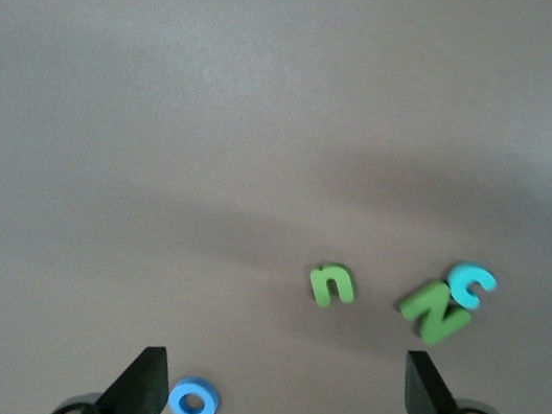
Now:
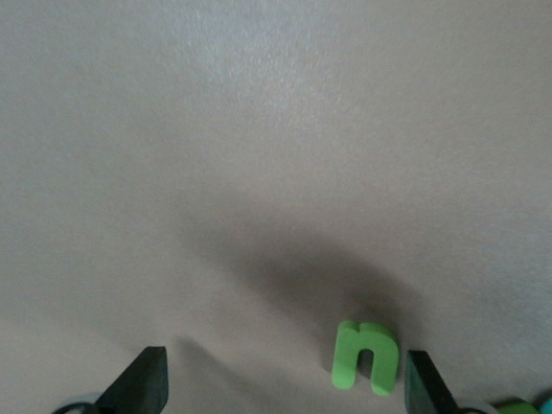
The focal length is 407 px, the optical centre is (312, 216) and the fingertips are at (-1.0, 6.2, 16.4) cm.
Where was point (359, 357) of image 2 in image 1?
[327, 284]
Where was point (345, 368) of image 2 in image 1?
[322, 294]
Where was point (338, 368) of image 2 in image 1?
[317, 295]
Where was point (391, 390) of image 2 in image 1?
[353, 300]
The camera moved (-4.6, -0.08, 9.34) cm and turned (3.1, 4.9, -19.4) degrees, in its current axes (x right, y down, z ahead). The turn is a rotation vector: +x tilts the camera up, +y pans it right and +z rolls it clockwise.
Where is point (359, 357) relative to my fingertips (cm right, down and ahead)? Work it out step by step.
In image 1: (327, 284)
Lens distortion: small
With the camera's turn undone = (327, 284) rotated by (-3.1, -4.9, 19.4) degrees = (265, 302)
Parallax in x = 265 - 359 = -94 px
Pixels from centre = 265 - 312 = -47 px
Depth = (focal length × move right - pixels from centre × move ahead) / parallax = (407 × (-4.6) - (-47) × 9.34) / (-94) = (-1872.2 - (-438.98)) / (-94) = -1433.22 / (-94) = 15.2 cm
Right of the camera = (x - centre x) × depth / focal length = (359 - 312) × 15.2 / 407 = 1.8 cm
Down from the camera = (y - centre y) × depth / focal length = (357 - 216) × 15.2 / 407 = 5.3 cm
Offset = (right, down, depth) - fingertips = (1.8, 5.3, 15.2) - (-1.0, 6.2, 16.4) = (2.8, -0.9, -1.2) cm
Between the fingers? maybe
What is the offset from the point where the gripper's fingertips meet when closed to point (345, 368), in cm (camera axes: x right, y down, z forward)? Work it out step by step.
In image 1: (322, 294)
Lens distortion: small
With the camera's turn undone = (322, 294) rotated by (-3.1, -4.9, 19.4) degrees = (257, 310)
Parallax in x = 257 - 345 = -88 px
Pixels from centre = 257 - 312 = -55 px
Depth = (focal length × move right - pixels from centre × move ahead) / parallax = (407 × (-4.6) - (-55) × 9.34) / (-88) = (-1872.2 - (-513.7)) / (-88) = -1358.5 / (-88) = 15.4 cm
Right of the camera = (x - centre x) × depth / focal length = (345 - 312) × 15.4 / 407 = 1.2 cm
Down from the camera = (y - centre y) × depth / focal length = (368 - 216) × 15.4 / 407 = 5.8 cm
Offset = (right, down, depth) - fingertips = (1.2, 5.8, 15.4) - (-1.0, 6.2, 16.4) = (2.2, -0.4, -1.0) cm
Between the fingers? maybe
